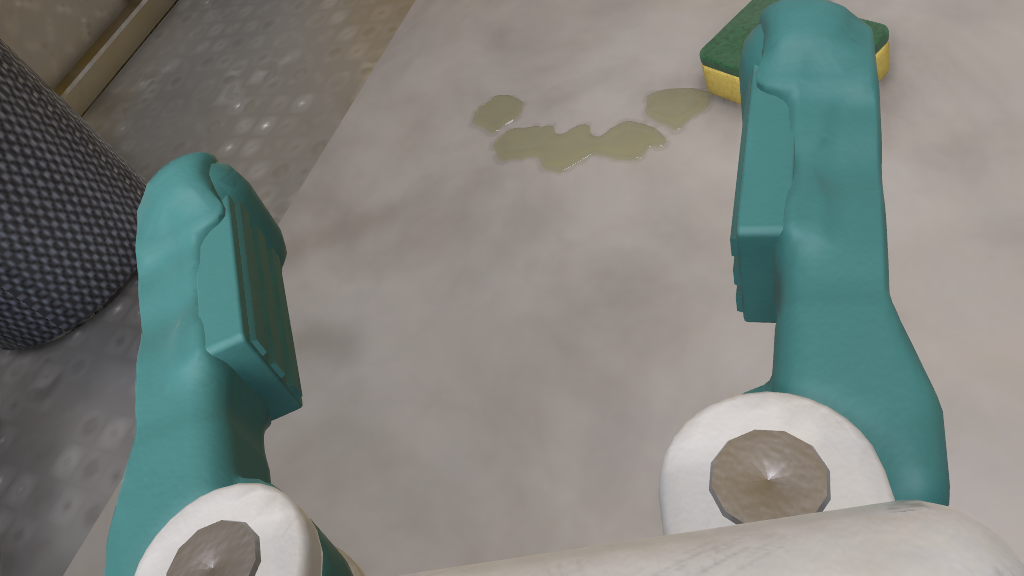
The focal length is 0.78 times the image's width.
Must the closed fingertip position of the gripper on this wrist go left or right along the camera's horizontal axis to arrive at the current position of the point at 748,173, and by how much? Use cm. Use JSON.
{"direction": "right", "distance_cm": 3.0}

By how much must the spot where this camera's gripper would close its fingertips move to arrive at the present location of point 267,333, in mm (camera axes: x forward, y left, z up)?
(-17, 28, -29)

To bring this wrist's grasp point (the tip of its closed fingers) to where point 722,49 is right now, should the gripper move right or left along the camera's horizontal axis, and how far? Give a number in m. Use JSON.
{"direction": "right", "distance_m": 0.135}

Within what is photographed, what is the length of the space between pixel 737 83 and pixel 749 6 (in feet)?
0.19

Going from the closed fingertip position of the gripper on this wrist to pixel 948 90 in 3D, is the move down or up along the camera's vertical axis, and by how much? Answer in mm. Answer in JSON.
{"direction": "up", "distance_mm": 90}

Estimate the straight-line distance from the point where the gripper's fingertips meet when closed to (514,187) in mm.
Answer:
424

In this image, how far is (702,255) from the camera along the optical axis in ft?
1.49

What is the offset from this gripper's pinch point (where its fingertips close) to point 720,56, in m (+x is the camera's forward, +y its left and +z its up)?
(0.375, -0.133, 0.121)

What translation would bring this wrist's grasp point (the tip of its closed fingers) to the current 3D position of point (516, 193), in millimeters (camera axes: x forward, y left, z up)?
(418, -6, 41)

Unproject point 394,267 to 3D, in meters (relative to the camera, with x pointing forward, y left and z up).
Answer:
(0.540, 0.079, 0.014)

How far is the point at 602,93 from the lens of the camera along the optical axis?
1.859 feet

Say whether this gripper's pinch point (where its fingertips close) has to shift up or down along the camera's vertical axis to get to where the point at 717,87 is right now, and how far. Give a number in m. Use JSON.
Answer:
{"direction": "up", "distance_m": 0.106}

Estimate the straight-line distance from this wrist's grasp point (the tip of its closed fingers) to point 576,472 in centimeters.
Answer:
30.7

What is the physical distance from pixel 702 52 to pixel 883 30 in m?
0.10

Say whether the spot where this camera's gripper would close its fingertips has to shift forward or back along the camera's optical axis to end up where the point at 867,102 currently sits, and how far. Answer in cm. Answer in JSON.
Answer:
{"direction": "back", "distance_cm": 2.8}

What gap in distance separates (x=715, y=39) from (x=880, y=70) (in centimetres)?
10.0

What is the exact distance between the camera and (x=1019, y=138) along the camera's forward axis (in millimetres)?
423

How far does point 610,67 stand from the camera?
58.0cm

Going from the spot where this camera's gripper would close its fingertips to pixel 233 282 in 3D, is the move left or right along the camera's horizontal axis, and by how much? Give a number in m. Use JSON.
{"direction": "left", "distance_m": 0.032}

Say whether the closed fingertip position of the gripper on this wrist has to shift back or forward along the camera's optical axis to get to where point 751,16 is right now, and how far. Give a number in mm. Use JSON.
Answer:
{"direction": "forward", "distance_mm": 387}
